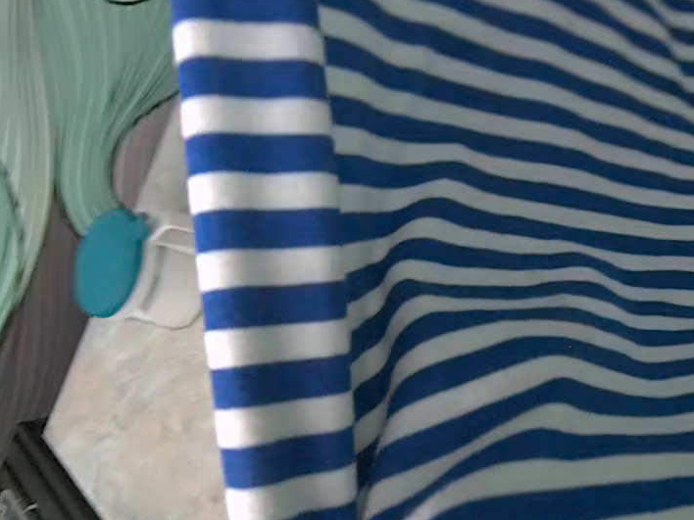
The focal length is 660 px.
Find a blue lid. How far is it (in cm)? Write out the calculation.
Pixel: (115, 239)
Endpoints: (92, 315), (124, 209)
Size in pixels = √((124 - 92)² + (315 - 209)²) = 111 px
True size ≈ 8.3 cm
Distance from the camera = focal length · true size / size in pixels = 660 · 8.3 / 111 = 49.4 cm
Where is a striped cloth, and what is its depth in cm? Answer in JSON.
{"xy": [683, 288], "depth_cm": 16.1}
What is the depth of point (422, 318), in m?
0.113
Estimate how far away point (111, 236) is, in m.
0.533
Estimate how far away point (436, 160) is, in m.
0.124
